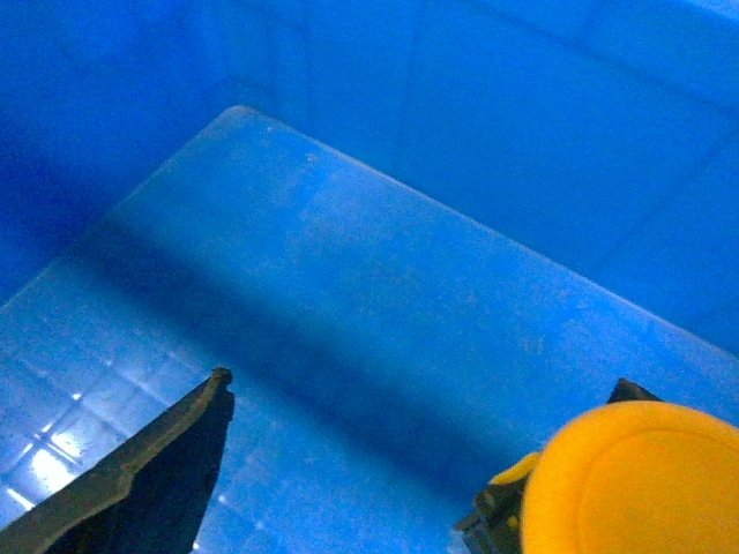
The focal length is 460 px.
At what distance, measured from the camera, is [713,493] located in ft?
0.209

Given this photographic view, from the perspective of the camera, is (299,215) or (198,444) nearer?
(198,444)

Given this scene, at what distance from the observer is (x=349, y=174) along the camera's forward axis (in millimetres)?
309

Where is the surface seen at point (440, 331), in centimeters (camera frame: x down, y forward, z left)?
(2.6, 26.6, -3.7)

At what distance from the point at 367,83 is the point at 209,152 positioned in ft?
0.402

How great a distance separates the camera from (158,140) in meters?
0.285

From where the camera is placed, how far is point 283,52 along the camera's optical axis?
0.273 meters

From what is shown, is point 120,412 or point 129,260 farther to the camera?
point 129,260

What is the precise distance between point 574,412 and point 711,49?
0.576 feet

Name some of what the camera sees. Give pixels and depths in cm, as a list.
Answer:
- yellow button [635, 486]: 6.4 cm

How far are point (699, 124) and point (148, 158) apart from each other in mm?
290

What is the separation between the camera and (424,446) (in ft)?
0.780

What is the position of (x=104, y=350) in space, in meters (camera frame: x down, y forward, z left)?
(0.034, 0.247, 0.146)

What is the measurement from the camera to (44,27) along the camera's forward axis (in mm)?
200

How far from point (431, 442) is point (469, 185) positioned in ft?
0.489

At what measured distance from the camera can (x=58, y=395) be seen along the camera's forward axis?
0.234m

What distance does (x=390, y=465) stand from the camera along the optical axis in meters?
0.232
